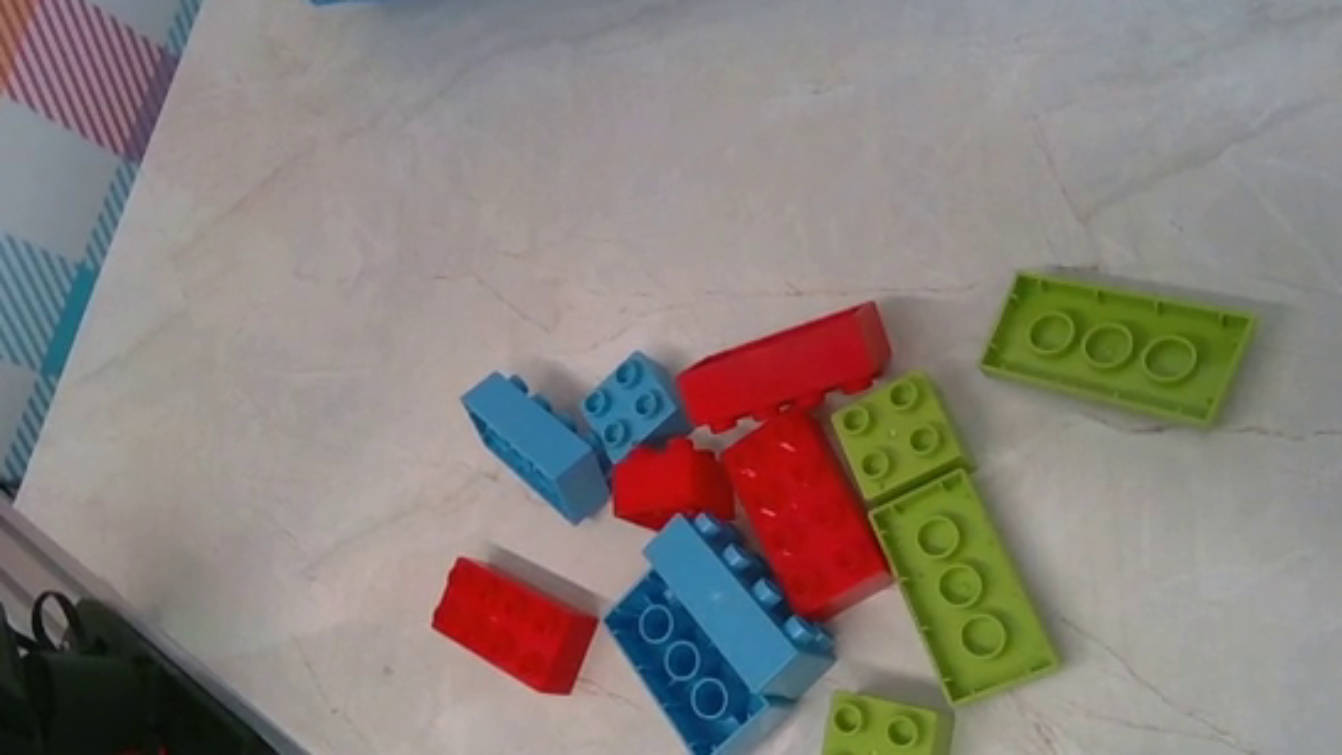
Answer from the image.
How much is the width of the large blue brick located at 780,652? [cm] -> 2.7 centimeters
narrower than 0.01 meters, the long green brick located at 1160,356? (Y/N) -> N
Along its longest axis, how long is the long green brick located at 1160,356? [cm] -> 6.4 centimeters
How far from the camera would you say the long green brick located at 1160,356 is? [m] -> 0.263 meters
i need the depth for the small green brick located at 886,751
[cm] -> 27.8 centimeters
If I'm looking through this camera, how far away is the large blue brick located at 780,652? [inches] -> 11.4 inches
